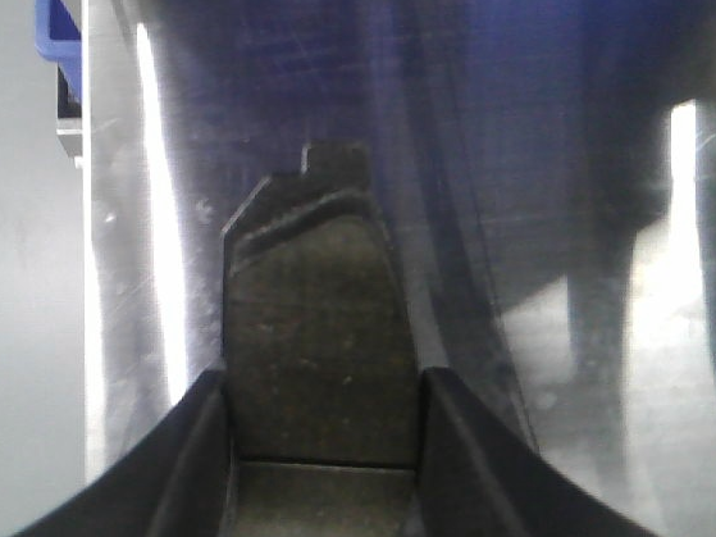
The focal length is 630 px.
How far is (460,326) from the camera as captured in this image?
332 millimetres

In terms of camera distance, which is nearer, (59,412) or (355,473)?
(355,473)

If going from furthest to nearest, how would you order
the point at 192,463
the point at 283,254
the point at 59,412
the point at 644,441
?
the point at 59,412 > the point at 644,441 > the point at 283,254 > the point at 192,463

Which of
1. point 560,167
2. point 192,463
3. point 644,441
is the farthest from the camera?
point 560,167

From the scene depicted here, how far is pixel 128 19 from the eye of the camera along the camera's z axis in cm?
38.2

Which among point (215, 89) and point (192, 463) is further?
point (215, 89)

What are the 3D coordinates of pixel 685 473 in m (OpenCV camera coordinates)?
(0.159, 0.100, 0.321)

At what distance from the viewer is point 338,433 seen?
0.380 feet

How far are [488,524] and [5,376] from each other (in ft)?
3.817

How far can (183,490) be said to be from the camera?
0.259 ft

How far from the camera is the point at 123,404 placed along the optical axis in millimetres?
317

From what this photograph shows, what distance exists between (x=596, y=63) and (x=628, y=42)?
2.6cm

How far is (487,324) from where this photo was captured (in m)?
0.334

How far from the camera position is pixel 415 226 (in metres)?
0.350

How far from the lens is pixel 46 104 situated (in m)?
1.206

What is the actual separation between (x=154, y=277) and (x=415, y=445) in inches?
9.84

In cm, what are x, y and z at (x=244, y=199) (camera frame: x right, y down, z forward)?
(-6.4, -3.9, 35.1)

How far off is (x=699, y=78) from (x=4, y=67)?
4.161 feet

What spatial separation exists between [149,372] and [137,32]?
208 millimetres

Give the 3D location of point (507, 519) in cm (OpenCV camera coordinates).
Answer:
(1.7, 2.9, 7.6)

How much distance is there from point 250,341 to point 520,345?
24.6 centimetres

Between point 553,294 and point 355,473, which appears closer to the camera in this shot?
point 355,473

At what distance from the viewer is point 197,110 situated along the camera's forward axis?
0.367 metres
